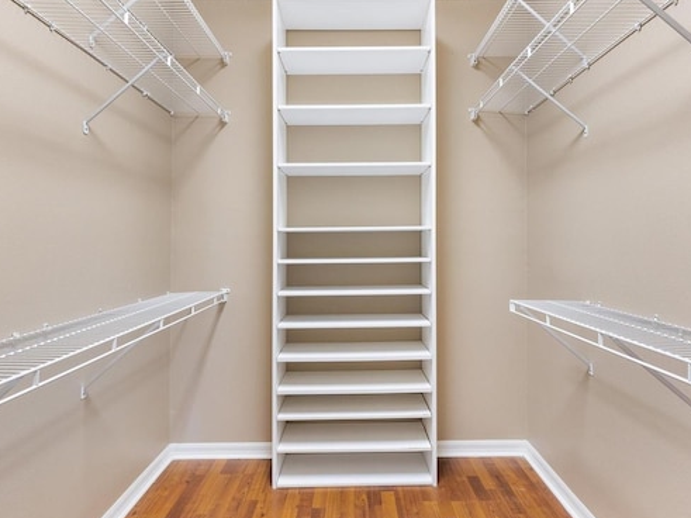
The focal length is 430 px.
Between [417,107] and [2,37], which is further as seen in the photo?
[417,107]

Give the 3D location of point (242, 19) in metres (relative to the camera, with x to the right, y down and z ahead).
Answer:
(-0.56, -1.30, 2.32)

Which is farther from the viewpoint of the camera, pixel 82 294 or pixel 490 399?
pixel 490 399

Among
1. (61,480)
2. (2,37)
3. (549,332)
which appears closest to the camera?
(2,37)

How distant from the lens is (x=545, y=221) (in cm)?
212

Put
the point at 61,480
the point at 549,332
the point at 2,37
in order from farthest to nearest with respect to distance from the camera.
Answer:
the point at 549,332 > the point at 61,480 > the point at 2,37

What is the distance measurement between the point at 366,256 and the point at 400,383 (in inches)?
26.5

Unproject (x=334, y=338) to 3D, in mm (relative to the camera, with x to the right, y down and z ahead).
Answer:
(-61, 431, 2337)

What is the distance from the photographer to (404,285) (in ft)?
7.63

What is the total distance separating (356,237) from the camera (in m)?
2.30

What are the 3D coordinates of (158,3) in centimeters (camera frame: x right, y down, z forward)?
(-78, -107, 178)

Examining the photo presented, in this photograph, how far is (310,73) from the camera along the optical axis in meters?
2.27

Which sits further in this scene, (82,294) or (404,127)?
(404,127)

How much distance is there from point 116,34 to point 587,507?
8.68ft

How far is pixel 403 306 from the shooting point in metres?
2.33

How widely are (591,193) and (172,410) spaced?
7.52 ft

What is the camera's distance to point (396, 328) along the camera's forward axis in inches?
91.4

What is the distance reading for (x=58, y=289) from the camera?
1.43 metres

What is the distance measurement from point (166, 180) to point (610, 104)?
81.1 inches

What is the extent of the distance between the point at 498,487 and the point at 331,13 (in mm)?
2444

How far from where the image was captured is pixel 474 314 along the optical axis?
2.35 metres

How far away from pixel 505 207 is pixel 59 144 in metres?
2.06

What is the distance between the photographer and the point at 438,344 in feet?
7.72
